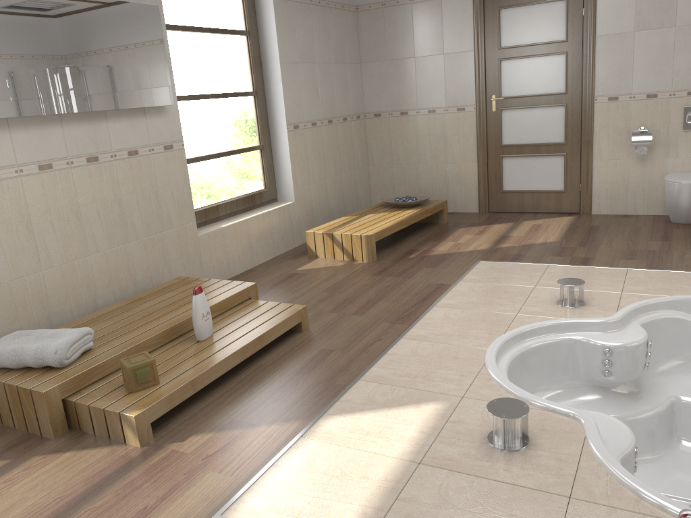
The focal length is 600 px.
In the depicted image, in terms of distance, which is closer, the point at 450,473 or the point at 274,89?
the point at 450,473

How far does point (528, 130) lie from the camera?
18.6 ft

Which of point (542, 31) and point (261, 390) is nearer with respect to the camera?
point (261, 390)

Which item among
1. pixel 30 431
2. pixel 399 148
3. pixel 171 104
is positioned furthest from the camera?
pixel 399 148

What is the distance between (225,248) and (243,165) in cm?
82

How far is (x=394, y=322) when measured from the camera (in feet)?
11.1

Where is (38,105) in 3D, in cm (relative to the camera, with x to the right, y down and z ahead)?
(-156, -78, 303)

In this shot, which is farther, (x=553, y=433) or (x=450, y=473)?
(x=553, y=433)

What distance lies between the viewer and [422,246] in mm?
4985

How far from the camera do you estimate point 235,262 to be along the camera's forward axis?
4.61 metres

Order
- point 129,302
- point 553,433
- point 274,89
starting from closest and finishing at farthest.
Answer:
point 553,433 < point 129,302 < point 274,89

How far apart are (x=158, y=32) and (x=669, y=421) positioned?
12.0 ft

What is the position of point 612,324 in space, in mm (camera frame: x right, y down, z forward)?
(1395, 340, 3127)

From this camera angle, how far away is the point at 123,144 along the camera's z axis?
11.9 ft

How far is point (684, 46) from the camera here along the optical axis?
16.1 feet

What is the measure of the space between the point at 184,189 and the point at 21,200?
3.86 ft

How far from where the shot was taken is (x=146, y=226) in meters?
3.81

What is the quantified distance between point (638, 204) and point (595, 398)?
114 inches

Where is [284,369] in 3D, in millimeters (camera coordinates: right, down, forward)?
(-299, 540, 2932)

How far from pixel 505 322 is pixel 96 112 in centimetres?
260

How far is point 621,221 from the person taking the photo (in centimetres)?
522

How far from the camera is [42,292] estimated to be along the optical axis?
3200 millimetres

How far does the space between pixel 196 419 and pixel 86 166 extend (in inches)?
66.9
